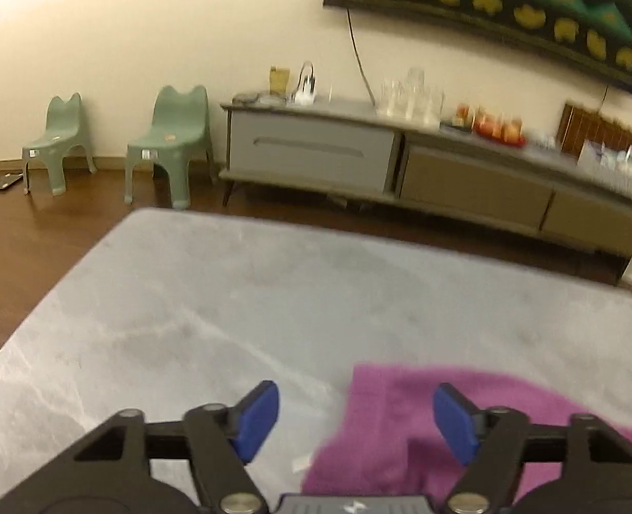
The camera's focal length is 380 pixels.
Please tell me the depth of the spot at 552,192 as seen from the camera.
Approximately 126 centimetres.
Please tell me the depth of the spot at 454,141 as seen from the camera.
Approximately 128 centimetres.
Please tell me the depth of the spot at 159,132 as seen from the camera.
Approximately 164 centimetres.
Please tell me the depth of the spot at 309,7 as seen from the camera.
Approximately 144 centimetres.
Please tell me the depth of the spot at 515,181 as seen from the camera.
Approximately 128 centimetres.
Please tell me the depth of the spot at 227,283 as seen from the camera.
Approximately 41 centimetres.
